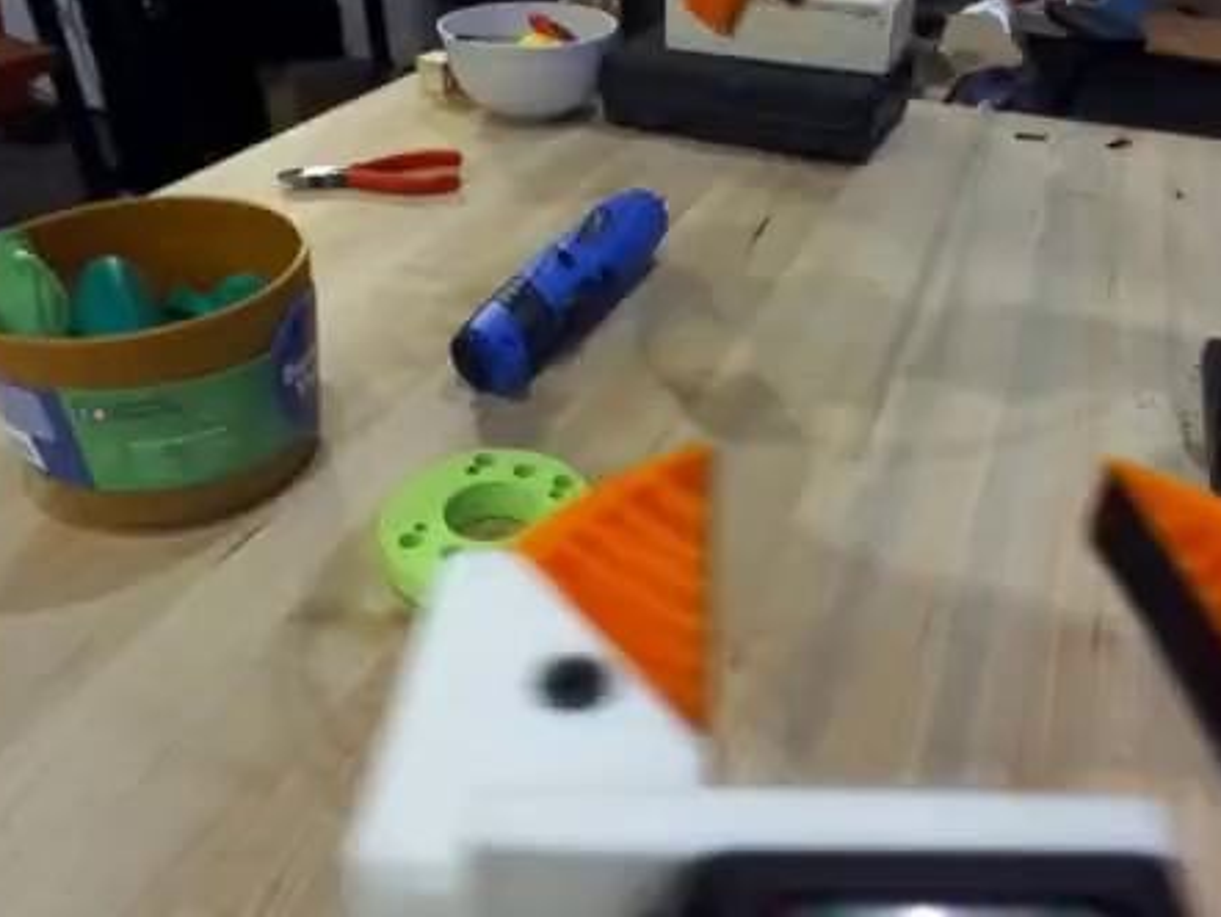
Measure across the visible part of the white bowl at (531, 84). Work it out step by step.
Real span ≈ 12.0 cm
Edge pixels: (451, 60), (598, 60)
Apparent span = 598 − 451 = 147 px
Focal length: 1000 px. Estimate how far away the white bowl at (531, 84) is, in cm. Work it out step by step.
Depth = focal length × real span / apparent span = 1000 × 12.0 / 147 = 81.6 cm
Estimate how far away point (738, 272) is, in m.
0.637
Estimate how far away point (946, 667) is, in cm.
37.4
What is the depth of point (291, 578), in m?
0.405
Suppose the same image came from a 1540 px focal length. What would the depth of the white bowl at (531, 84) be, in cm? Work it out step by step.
Depth = focal length × real span / apparent span = 1540 × 12.0 / 147 = 125.7 cm
